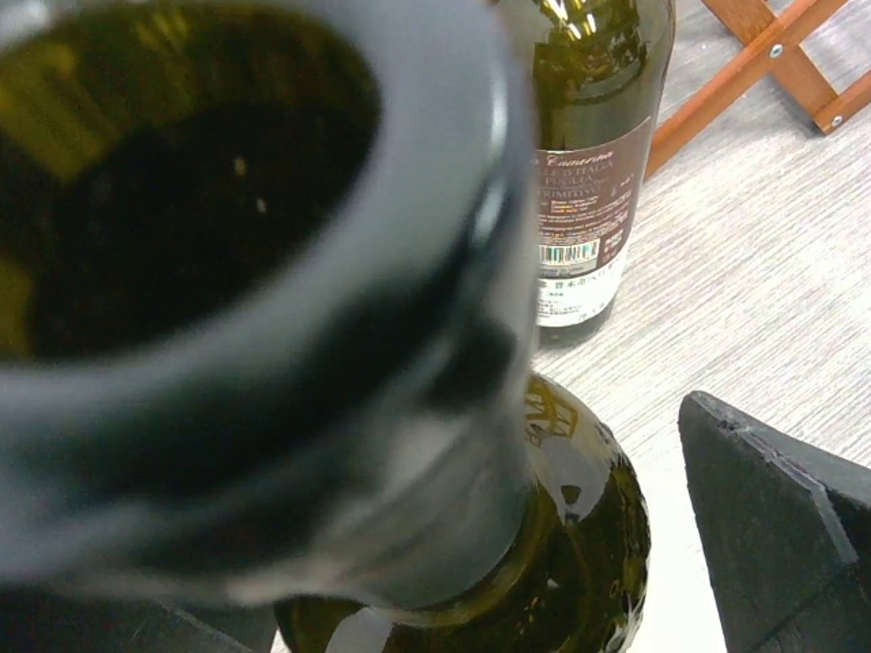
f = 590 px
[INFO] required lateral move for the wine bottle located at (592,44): Right
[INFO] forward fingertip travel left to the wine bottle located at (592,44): 9 centimetres
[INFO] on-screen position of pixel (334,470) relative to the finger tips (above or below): Below
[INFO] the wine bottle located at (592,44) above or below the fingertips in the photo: Above
